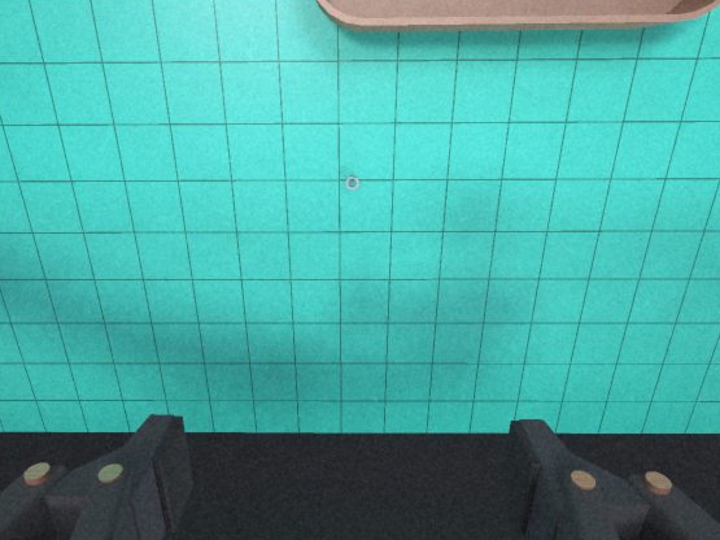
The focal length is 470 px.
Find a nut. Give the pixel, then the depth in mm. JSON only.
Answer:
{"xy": [356, 179], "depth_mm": 360}

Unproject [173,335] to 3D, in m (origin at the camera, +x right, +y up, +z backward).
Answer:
(-0.167, -0.058, -0.413)

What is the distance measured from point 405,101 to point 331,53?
0.062 meters

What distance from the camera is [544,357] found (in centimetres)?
43.0

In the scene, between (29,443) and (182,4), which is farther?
(29,443)

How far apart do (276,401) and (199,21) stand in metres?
0.320

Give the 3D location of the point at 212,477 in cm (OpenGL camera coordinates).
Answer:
(-15.4, -21.5, -47.8)

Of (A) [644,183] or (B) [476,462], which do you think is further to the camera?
(B) [476,462]

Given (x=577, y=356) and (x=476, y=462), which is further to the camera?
(x=476, y=462)

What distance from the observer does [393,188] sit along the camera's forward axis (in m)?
0.369

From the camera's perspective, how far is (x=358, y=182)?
36.2cm

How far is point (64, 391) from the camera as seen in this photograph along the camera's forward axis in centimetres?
43.2

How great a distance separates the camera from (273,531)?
421 mm

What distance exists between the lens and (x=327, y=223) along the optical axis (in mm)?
378

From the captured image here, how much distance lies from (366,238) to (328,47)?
14.2 cm

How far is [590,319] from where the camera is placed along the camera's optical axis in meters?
0.416

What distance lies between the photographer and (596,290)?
406 mm

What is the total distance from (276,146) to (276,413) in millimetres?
250
